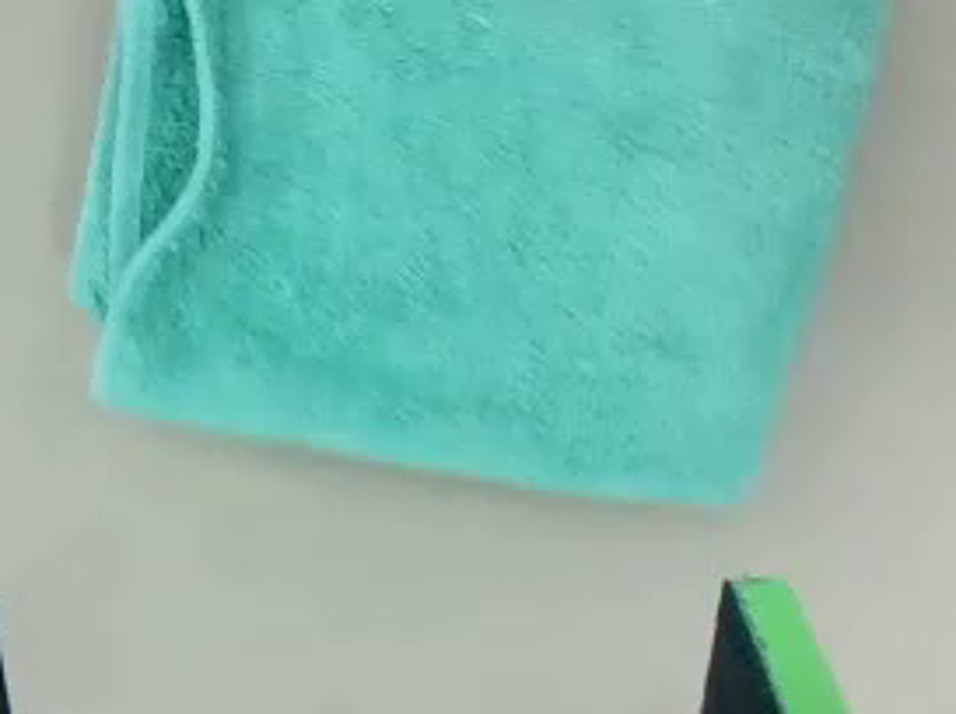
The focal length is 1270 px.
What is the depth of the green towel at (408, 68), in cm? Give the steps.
Actual size ~ 16.7 cm
Edges: (122, 17), (849, 147)
Apparent size = sqrt((849 - 122)**2 + (147 - 17)**2) = 739 px
Depth = focal length * actual size / apparent size = 1270 * 16.7 / 739 = 28.7 cm
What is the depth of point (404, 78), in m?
0.284
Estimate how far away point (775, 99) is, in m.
0.261
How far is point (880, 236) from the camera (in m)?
0.290
